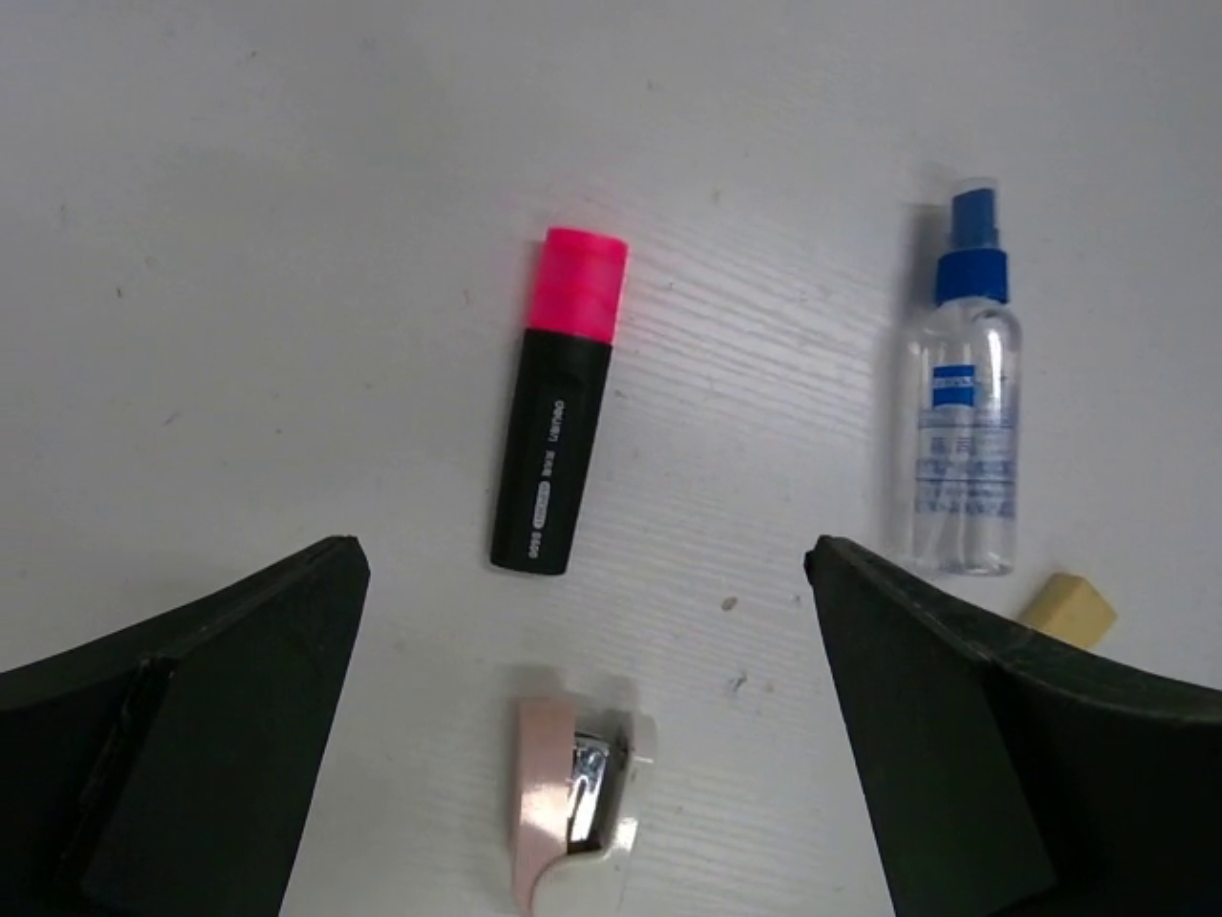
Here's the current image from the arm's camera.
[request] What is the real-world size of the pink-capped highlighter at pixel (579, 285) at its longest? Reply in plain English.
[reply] Roughly 0.10 m.
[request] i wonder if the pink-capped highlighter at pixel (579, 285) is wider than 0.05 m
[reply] Nope
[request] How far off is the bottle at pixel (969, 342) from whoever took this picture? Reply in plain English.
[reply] Estimated at 0.24 m.
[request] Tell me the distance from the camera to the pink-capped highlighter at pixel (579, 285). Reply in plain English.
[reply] Looks like 0.22 m.
